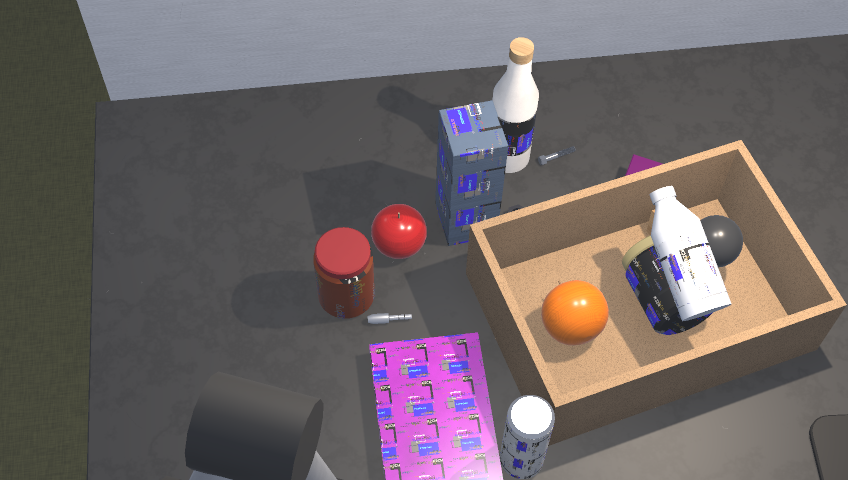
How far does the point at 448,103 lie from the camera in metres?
1.706

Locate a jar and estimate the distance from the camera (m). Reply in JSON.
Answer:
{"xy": [344, 272], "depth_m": 1.422}

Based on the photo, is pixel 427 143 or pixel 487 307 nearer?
pixel 487 307

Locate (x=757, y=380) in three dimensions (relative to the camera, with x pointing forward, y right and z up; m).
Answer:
(1.480, 0.420, -0.177)

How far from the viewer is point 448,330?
1.512m

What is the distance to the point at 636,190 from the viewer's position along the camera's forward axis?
4.966 ft

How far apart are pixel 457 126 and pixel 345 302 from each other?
0.859ft

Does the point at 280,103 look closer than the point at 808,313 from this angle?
No

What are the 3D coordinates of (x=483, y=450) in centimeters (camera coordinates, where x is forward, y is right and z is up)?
(140.1, 7.1, -25.1)

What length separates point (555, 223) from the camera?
1.508 meters

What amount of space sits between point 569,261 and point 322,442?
0.408 m

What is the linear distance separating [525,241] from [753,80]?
1.572 feet

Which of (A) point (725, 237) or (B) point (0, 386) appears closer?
(A) point (725, 237)

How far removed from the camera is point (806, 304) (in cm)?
147.1

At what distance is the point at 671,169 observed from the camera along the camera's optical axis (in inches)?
59.15

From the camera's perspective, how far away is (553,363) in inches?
58.50

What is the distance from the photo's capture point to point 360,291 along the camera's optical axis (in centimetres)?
146.6

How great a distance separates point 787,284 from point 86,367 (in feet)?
5.156
